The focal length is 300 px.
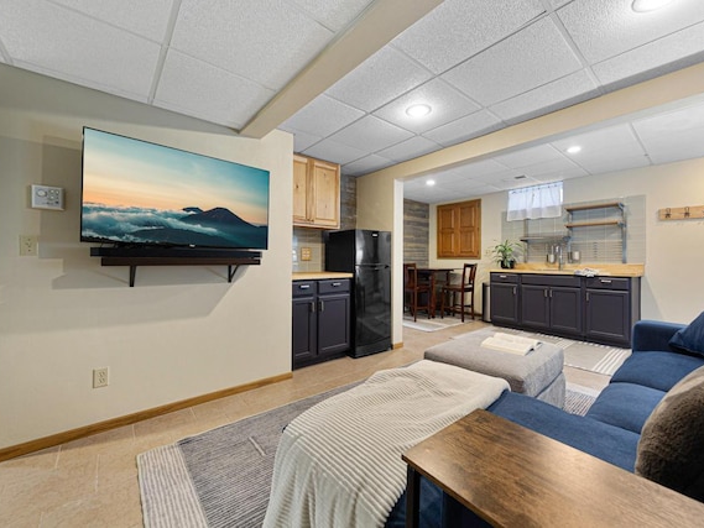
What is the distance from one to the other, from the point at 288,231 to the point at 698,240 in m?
4.79

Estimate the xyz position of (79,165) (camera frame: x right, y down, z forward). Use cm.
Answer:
(-170, -62, 185)

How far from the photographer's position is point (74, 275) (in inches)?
72.6

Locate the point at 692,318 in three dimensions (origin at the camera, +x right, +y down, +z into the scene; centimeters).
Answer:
(408, 66, 373)

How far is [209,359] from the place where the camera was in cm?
234

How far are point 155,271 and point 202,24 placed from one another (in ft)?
5.07

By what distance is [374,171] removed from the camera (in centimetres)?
413

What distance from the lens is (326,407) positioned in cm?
116

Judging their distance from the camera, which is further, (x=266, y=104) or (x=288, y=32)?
(x=266, y=104)

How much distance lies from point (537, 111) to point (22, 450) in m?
4.17

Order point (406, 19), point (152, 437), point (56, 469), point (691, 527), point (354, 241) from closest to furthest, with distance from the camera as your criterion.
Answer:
point (691, 527)
point (406, 19)
point (56, 469)
point (152, 437)
point (354, 241)

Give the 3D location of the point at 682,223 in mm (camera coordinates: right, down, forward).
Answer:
(4043, -500, 3809)

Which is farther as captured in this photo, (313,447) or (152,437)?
(152,437)

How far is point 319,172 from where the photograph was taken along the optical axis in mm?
3537

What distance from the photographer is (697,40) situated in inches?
67.3

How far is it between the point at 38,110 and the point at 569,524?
9.26 ft

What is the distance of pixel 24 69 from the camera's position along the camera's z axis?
1.69 meters

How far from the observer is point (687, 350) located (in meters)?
1.89

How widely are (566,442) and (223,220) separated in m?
2.31

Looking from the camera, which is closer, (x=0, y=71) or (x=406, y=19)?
(x=406, y=19)

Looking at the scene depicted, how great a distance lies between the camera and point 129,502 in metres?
1.36

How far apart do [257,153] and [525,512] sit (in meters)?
2.75

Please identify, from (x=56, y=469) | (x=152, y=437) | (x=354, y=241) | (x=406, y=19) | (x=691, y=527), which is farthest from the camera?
(x=354, y=241)
